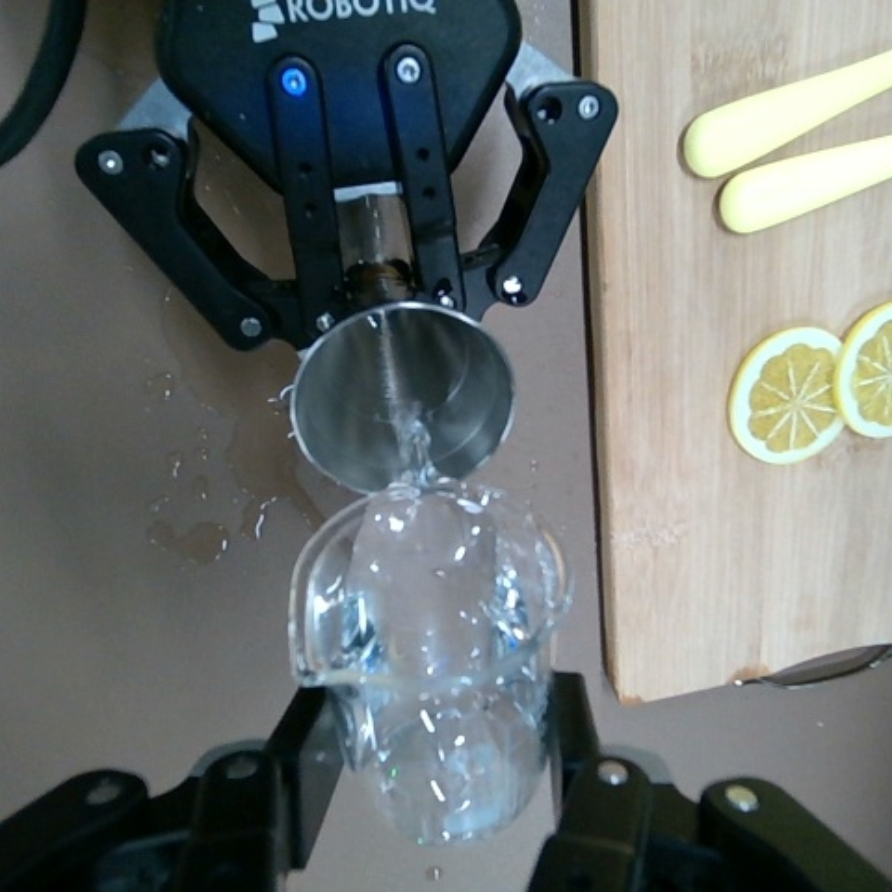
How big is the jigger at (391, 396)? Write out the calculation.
Physical span ≈ 4.5 cm
Edge pixels: (291, 415), (511, 375)
Span in pixels = √((511 − 291)² + (415 − 375)²) = 224 px
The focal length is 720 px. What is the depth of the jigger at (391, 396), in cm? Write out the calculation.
Depth = focal length × physical span / span in pixels = 720 × 4.5 / 224 = 14.5 cm
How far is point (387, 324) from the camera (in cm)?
14.2
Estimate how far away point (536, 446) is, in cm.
30.7
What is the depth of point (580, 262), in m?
0.28
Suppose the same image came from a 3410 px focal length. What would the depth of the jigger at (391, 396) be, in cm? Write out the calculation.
Depth = focal length × physical span / span in pixels = 3410 × 4.5 / 224 = 68.5 cm
